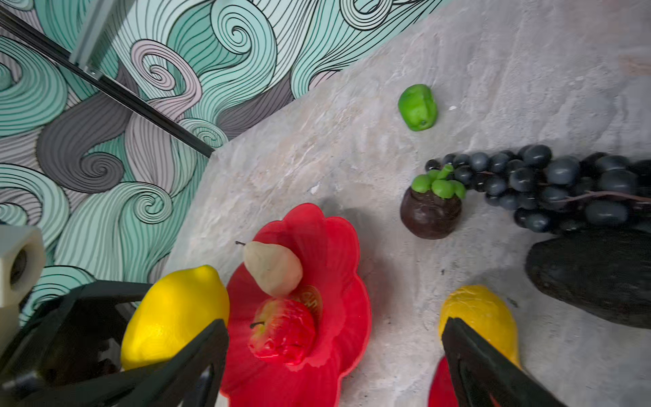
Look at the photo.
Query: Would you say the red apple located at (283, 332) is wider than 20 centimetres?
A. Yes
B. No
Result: B. No
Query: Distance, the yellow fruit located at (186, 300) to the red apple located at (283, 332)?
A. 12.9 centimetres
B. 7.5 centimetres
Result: A. 12.9 centimetres
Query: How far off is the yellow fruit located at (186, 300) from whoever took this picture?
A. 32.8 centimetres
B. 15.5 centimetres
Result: B. 15.5 centimetres
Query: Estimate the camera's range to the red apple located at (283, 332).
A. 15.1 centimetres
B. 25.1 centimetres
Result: B. 25.1 centimetres
